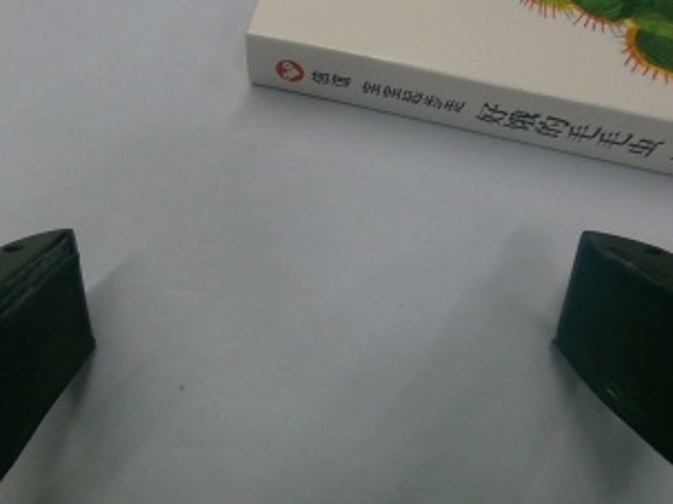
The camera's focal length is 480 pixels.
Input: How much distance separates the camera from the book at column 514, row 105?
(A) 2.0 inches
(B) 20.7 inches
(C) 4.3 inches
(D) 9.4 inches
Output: C
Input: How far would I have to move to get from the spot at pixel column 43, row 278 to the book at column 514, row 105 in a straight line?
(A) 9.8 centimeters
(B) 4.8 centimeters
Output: A
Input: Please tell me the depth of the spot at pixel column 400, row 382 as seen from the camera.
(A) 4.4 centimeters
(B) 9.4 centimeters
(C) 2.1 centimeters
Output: B
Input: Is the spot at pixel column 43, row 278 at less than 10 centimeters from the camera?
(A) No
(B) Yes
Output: B
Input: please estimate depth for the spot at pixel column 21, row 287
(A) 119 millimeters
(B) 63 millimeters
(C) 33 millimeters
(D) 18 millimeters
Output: B
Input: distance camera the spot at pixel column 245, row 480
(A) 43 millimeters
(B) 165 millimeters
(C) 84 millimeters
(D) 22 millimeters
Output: C
